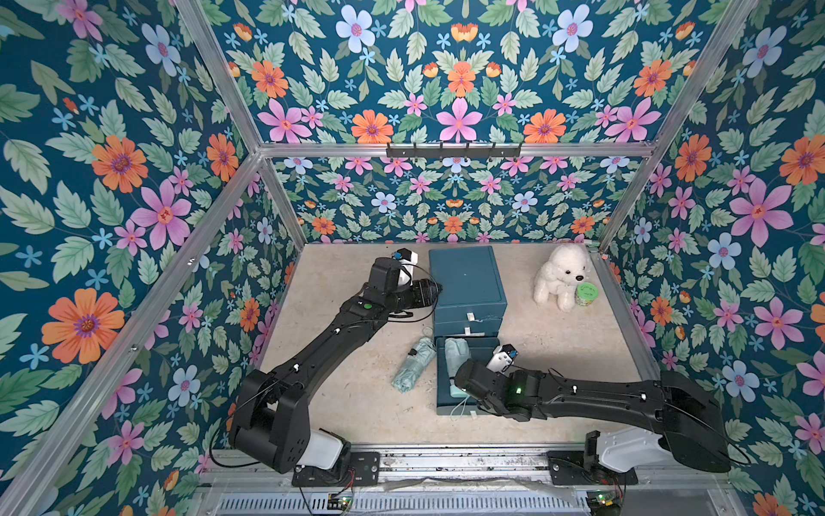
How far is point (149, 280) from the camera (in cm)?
62.5
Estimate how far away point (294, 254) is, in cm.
123.6
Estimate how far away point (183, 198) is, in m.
0.703
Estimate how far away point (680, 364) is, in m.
0.891
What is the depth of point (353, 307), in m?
0.613
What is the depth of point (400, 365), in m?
0.907
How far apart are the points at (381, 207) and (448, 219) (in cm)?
24.9
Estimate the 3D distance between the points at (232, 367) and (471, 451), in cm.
67.7
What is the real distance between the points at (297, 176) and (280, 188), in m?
0.080
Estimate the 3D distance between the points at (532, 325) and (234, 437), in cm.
82.4
